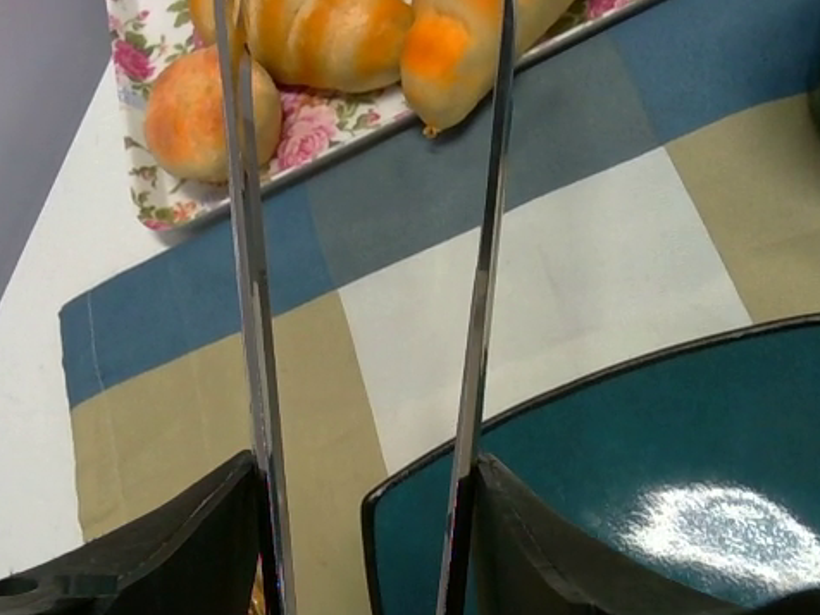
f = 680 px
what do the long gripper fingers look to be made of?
They look like shiny metal.
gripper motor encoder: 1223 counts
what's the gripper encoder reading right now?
1223 counts
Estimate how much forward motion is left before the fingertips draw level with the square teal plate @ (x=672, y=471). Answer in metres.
0.032 meters
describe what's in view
Two gripper fingers reach over a table with a checked cloth, a floral tray of bread-like rolls and a shiny teal dish with a dark rim.
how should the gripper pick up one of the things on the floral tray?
Close slowly with light force, since they look like soft bread and could get squashed.
